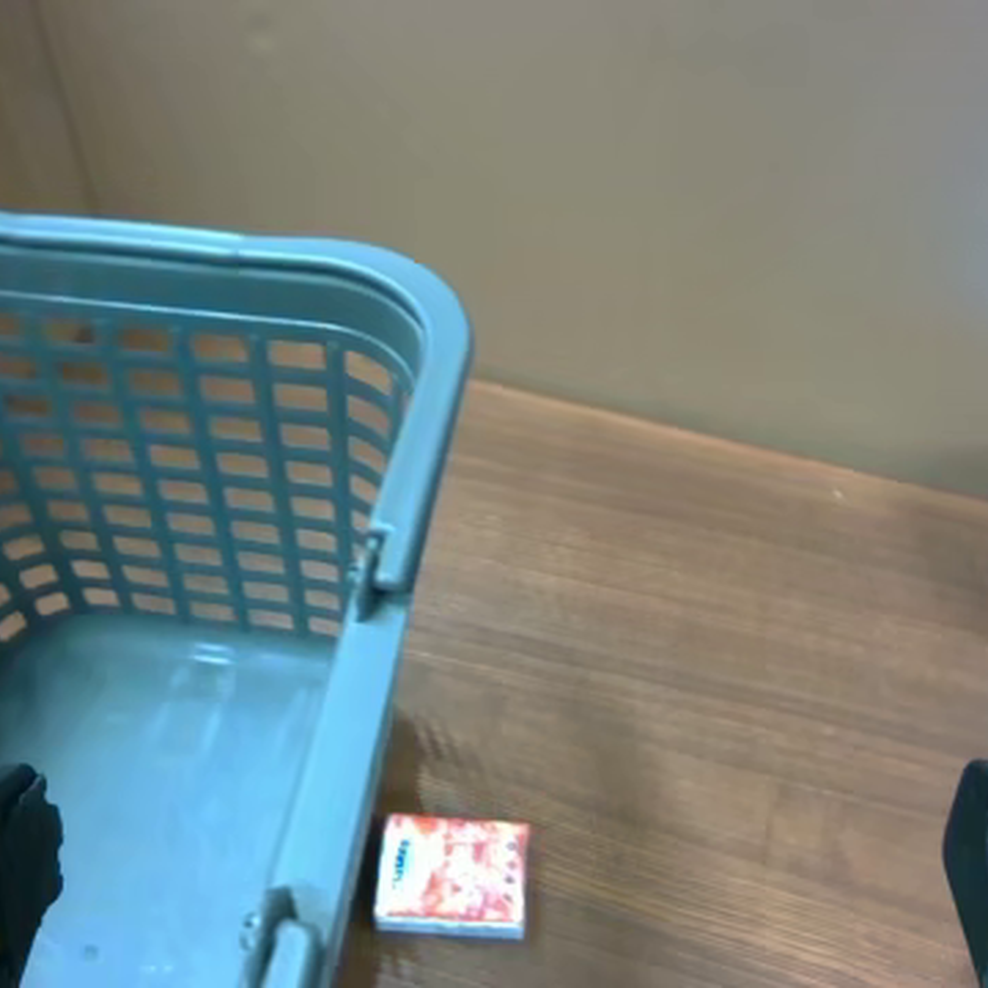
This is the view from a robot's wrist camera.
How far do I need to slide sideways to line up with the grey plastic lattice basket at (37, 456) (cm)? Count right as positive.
-23.6
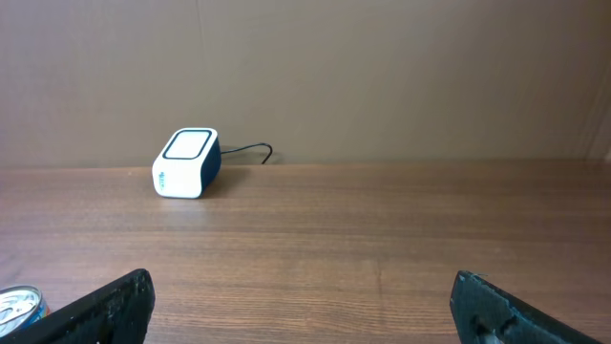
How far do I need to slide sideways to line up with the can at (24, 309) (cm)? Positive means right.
-26.2
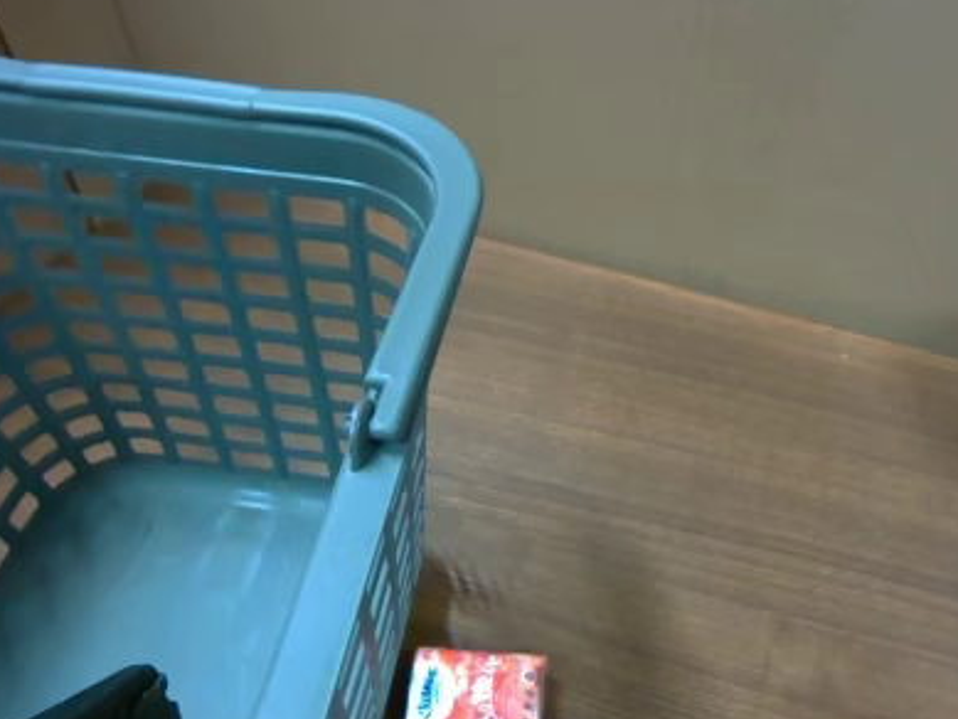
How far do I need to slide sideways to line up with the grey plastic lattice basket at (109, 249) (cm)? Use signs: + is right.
-22.5
